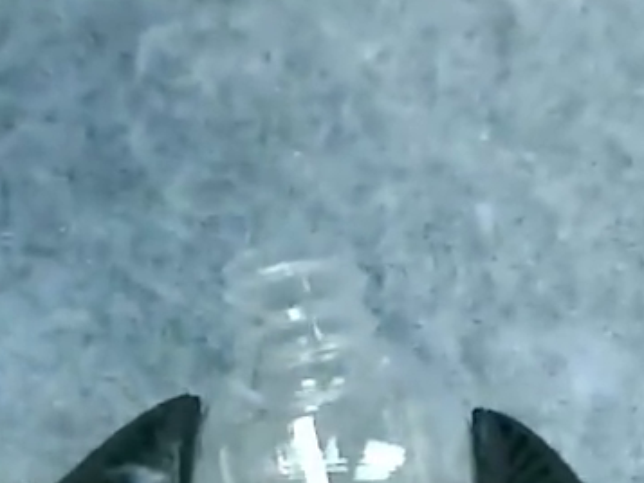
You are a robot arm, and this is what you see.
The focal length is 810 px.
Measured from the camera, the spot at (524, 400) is 14.5 centimetres away.
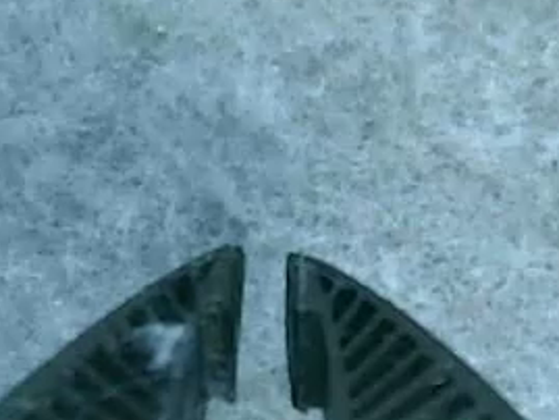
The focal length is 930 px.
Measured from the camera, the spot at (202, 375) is 11.2 centimetres away.
